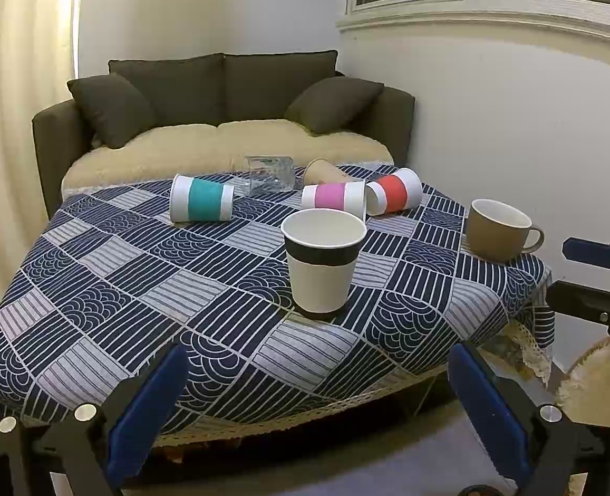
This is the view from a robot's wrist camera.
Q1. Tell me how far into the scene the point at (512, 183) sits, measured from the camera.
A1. about 761mm

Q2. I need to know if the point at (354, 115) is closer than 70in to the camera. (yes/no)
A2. yes

